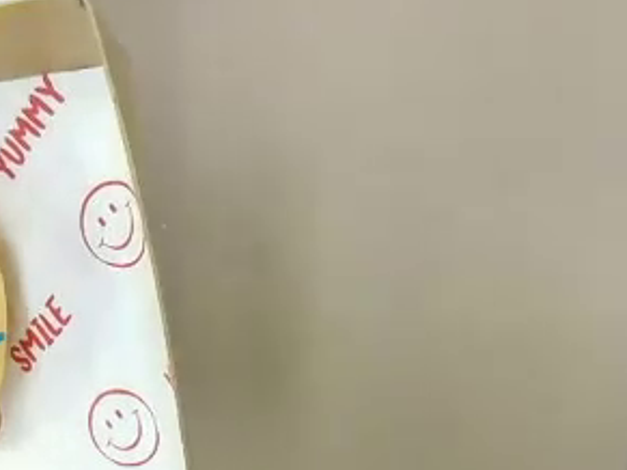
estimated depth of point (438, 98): 0.342 meters.
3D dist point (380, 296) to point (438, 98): 0.092 meters.
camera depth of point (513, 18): 0.339 meters.
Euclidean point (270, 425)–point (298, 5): 0.192 meters.
